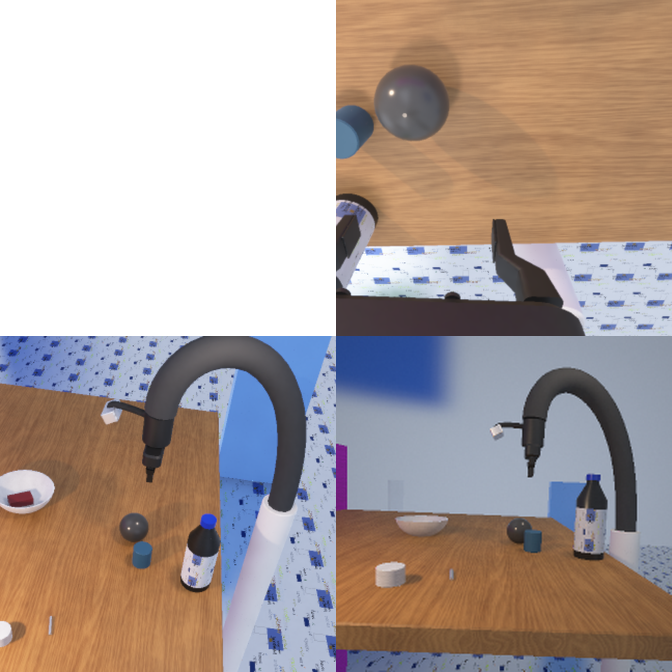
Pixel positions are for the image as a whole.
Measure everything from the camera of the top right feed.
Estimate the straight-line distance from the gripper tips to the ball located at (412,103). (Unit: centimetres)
Approx. 11.6 centimetres.
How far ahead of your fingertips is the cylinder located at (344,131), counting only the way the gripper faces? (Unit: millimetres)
Approx. 127 millimetres.
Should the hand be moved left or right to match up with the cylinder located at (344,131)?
Left.
